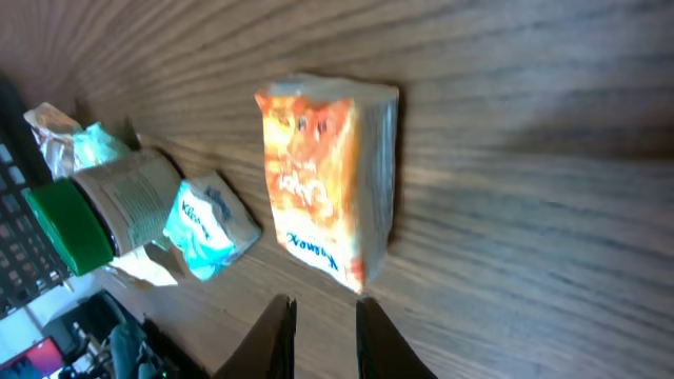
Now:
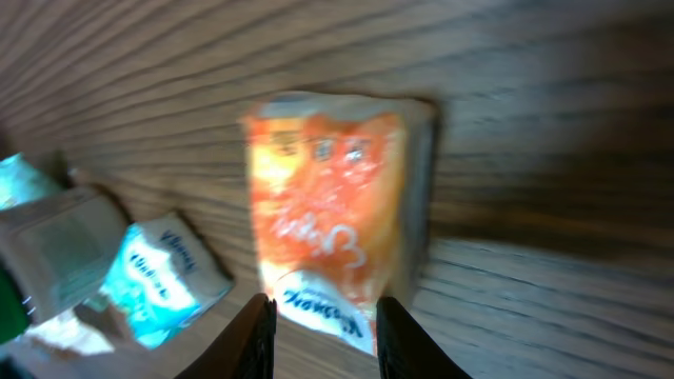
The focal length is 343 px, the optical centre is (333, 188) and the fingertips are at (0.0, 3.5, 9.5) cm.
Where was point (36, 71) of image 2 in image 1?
[107, 53]
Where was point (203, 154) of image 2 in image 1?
[235, 123]
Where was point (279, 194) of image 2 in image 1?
[279, 156]
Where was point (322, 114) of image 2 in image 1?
[305, 95]
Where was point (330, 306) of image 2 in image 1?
[317, 246]
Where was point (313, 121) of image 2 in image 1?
[297, 101]
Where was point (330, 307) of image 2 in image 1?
[317, 247]
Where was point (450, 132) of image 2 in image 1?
[413, 110]
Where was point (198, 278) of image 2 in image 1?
[233, 225]
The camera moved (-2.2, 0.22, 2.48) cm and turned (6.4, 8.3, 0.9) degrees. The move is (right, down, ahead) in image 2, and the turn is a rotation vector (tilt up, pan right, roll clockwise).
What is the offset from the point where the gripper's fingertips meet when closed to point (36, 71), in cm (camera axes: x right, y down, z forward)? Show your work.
Match in image 1: (107, 53)
Lens distortion: small
With the camera's turn undone = (107, 53) rotated by (-6.4, -8.3, -0.9) degrees = (37, 87)
Shift in y = 87 − 71 = 16 px
Pixels from centre = 87 − 188 = -101 px
Depth = (focal length × move down − pixels from centre × move ahead) ÷ shift = (343 × 0.22 − (-101) × 2.48) ÷ 16 = (75.46 − (-250.48)) ÷ 16 = 325.94 ÷ 16 = 20.4 cm
Right of the camera ≈ -17.9 cm
Down from the camera ≈ -7.1 cm
From the fingertips = (right, down, depth) − fingertips = (-17.9, -7.1, 20.4) − (0.0, 3.5, 9.5) = (-17.9, -10.6, 10.9) cm
Between the fingers? no
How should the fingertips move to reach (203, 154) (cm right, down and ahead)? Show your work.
Match in image 1: (235, 123)
Lens distortion: small
With the camera's turn undone = (235, 123) rotated by (-6.4, -8.3, -0.9) degrees = (180, 162)
Shift in x = 180 − 203 = -23 px
Pixels from centre = 180 − 333 = -153 px
Depth = (focal length × move right − pixels from centre × move ahead) ÷ shift = (343 × (-2.2) − (-153) × 2.48) ÷ (-23) = (-754.6 − (-379.44)) ÷ (-23) = -375.16 ÷ (-23) = 16.3 cm
Right of the camera = (x − centre x) × depth ÷ focal length = (203 − 333) × 16.3 ÷ 343 = -6.2 cm
Down from the camera = (y − centre y) × depth ÷ focal length = (154 − 188) × 16.3 ÷ 343 = -1.6 cm
From the fingertips = (right, down, depth) − fingertips = (-6.2, -1.6, 16.3) − (0.0, 3.5, 9.5) = (-6.2, -5.1, 6.8) cm
Between the fingers? no
